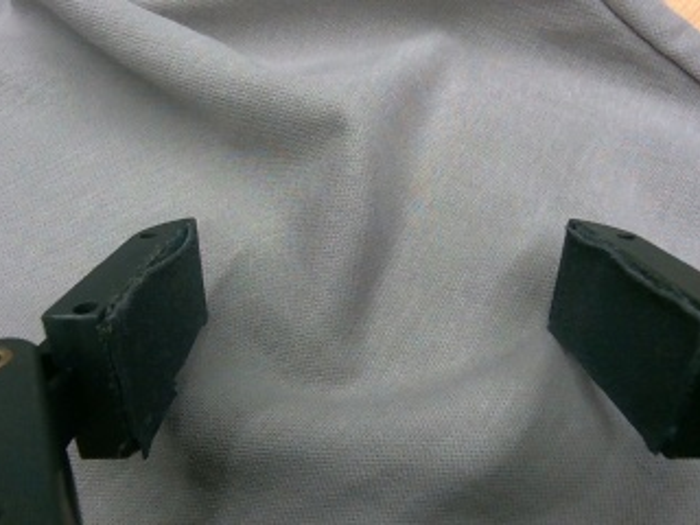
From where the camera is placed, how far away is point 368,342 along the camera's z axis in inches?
4.09

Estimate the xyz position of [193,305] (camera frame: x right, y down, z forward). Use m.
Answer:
(-0.030, 0.008, 0.092)

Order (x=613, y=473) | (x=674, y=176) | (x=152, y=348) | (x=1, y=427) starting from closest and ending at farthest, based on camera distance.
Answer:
(x=1, y=427), (x=152, y=348), (x=613, y=473), (x=674, y=176)

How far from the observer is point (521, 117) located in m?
0.134

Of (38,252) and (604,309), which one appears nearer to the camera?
(604,309)

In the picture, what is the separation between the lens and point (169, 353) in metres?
0.083

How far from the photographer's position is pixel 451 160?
0.121 metres

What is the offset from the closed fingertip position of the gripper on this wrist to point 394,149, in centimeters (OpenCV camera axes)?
(0.2, -3.1, 0.9)

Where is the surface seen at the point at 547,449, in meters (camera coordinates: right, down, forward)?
(0.040, 0.038, 0.096)

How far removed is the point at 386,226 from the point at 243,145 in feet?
0.136

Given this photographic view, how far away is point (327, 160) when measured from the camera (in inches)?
4.50

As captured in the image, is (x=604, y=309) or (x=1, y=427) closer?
(x=1, y=427)

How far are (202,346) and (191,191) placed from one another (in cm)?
3.9

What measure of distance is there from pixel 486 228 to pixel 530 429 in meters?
0.045

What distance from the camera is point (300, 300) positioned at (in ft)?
0.339

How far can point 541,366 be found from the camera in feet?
0.332

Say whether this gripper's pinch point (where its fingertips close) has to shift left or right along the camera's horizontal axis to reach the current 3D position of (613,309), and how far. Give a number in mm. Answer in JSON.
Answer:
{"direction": "right", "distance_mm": 38}

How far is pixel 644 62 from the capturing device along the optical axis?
0.457 ft

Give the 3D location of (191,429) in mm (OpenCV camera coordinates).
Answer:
(-32, 34, 95)

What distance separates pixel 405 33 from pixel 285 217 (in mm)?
75

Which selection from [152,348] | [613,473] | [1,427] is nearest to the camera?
[1,427]

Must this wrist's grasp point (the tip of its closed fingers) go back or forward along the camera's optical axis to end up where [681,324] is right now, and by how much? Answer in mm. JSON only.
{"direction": "back", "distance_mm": 42}

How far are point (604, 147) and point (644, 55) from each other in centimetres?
3.9

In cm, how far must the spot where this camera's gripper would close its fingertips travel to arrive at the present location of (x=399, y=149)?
3.2

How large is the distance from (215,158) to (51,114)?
47mm

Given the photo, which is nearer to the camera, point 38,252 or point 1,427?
point 1,427

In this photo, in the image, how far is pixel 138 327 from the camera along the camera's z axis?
2.89 inches
